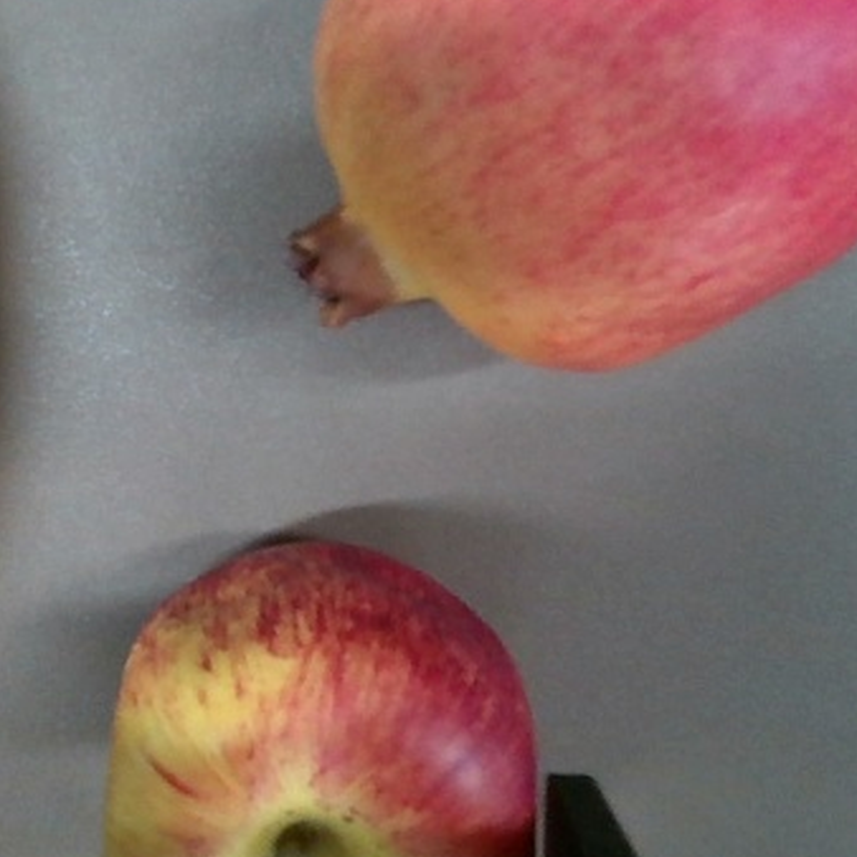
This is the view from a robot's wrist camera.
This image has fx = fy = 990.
Question: Seen from in front of a backlit sign showing this photo, does the apple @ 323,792 appear to the right or left of the pinkish-red round fruit @ 627,69?
Answer: Left.

Question: Moving the pinkish-red round fruit @ 627,69 which way, left or right, would make it less off-centre in the picture?
Answer: Left.

Question: Reading the image from its top edge downward, does the apple come after the pinkish-red round fruit @ 627,69?
Answer: Yes.

